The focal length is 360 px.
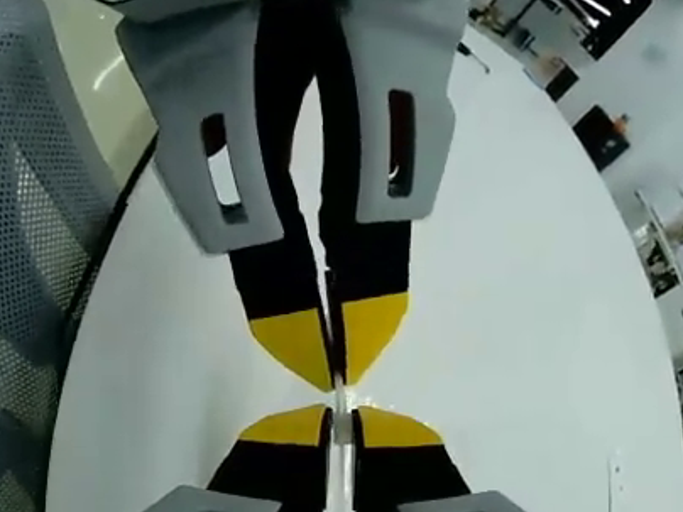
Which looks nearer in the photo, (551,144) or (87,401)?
(87,401)

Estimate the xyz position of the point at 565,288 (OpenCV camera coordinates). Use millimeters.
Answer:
(333, 54, 454)

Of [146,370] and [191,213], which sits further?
[146,370]

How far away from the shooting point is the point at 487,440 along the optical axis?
260 millimetres

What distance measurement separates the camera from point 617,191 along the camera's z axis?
74.57 inches

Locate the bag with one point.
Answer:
(337, 392)

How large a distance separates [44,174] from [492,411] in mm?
386

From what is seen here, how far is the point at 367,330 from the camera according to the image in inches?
4.41

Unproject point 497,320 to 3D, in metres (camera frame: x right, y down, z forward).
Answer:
(0.161, 0.069, 0.340)

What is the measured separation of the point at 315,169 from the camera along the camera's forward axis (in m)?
0.32

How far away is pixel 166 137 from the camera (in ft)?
0.23

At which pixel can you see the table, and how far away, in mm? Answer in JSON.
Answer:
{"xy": [524, 359], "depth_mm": 332}

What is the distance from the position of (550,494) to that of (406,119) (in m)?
0.39

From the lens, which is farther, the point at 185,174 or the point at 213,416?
the point at 213,416

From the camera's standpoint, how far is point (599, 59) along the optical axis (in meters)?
1.94

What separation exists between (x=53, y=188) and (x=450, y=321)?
1.073 ft

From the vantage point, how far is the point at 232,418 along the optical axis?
186 mm

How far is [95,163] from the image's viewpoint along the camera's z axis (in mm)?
190

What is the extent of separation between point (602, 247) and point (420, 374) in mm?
662
